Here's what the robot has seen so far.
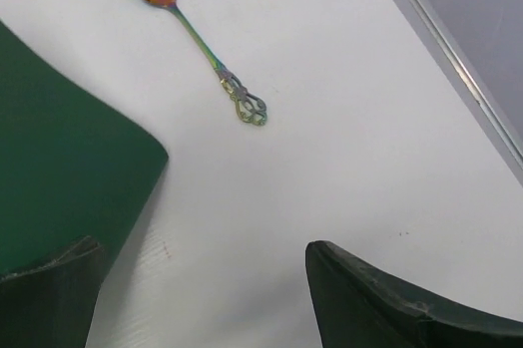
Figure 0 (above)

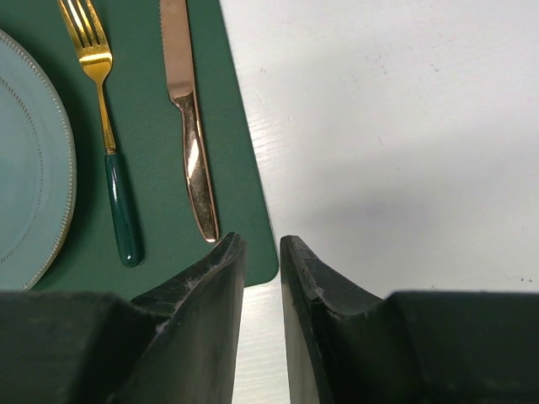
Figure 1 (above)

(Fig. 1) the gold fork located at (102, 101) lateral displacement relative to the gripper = 113 mm to the left
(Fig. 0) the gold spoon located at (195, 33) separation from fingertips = 259 mm
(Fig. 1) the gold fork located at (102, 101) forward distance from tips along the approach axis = 117 mm
